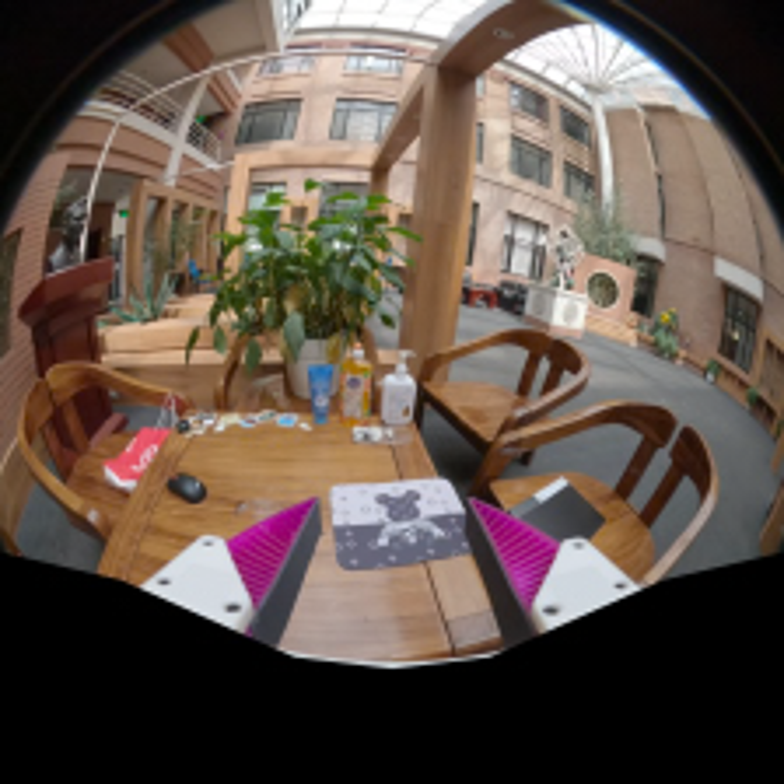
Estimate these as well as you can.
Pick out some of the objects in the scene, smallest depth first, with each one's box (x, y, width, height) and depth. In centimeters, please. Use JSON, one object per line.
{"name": "black computer mouse", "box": [168, 472, 38, 32], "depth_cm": 47.7}
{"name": "yellow bottle", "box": [340, 343, 31, 84], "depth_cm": 75.5}
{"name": "blue tube", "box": [308, 364, 24, 60], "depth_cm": 76.0}
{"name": "white pump bottle", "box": [382, 350, 34, 77], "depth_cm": 79.1}
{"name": "wooden chair", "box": [413, 329, 179, 126], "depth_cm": 129.7}
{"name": "green potted plant", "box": [574, 189, 63, 77], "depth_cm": 578.3}

